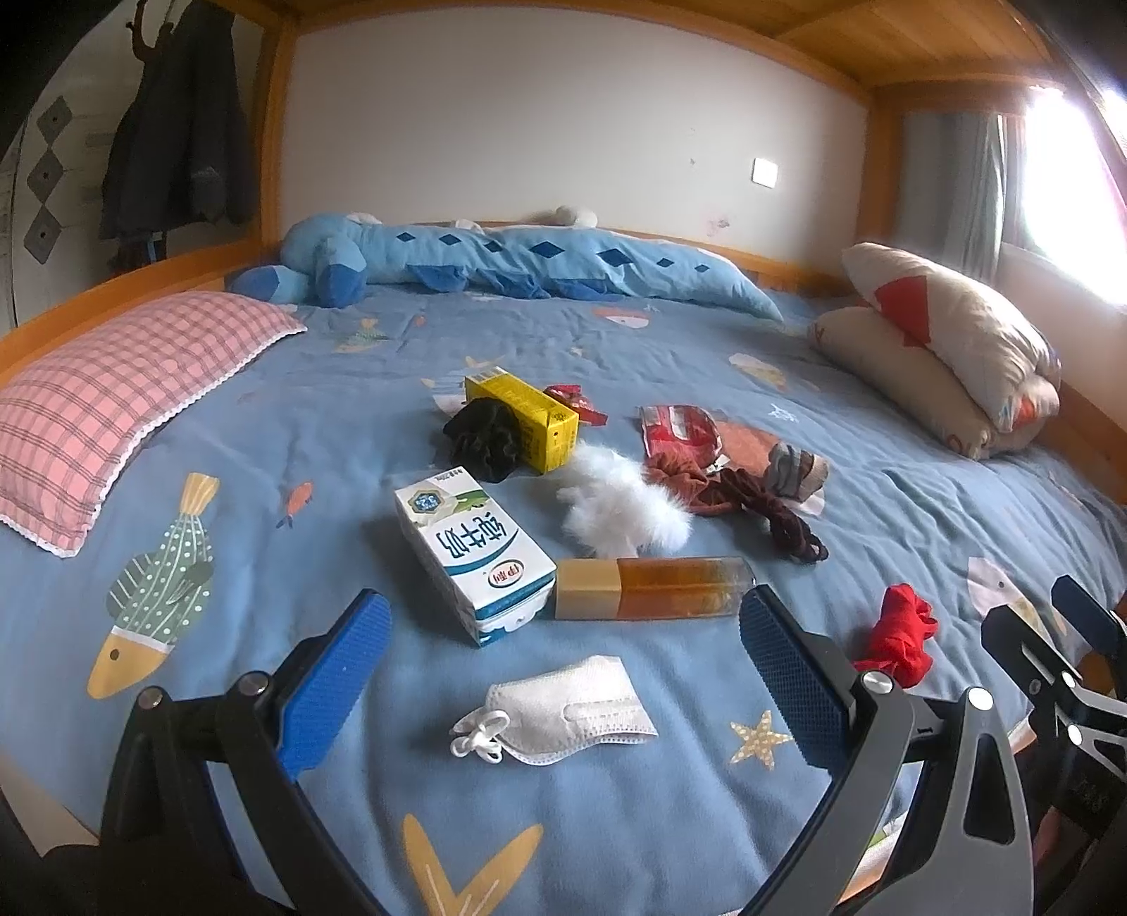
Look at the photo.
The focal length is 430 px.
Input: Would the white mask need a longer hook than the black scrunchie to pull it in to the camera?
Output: no
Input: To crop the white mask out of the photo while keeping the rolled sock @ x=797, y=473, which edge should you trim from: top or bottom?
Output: bottom
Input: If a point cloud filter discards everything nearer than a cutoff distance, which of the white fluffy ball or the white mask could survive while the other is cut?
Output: the white fluffy ball
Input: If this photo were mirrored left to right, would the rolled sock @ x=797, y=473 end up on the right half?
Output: no
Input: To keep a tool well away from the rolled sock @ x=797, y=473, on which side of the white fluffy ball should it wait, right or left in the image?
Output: left
